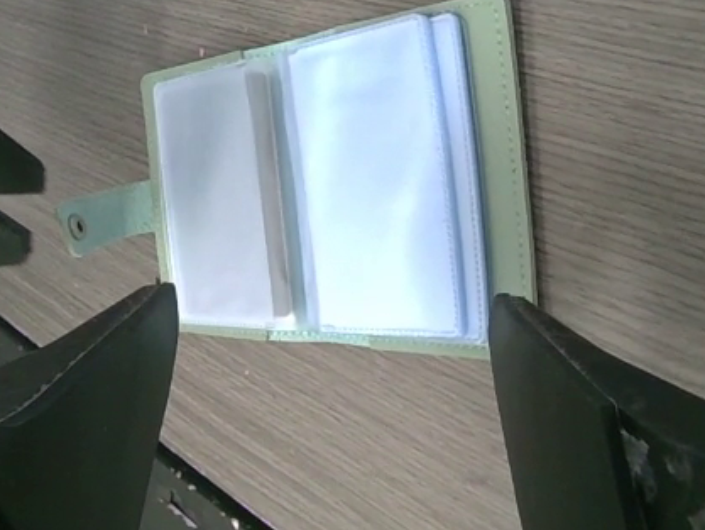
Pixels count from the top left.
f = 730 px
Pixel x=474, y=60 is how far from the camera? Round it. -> 8 inches
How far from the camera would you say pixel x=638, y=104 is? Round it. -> 7 inches
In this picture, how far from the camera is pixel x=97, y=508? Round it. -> 4 inches
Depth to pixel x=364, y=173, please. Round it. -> 9 inches
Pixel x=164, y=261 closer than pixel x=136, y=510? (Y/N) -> N
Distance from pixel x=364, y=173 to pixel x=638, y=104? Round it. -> 3 inches
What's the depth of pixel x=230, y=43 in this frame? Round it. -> 10 inches
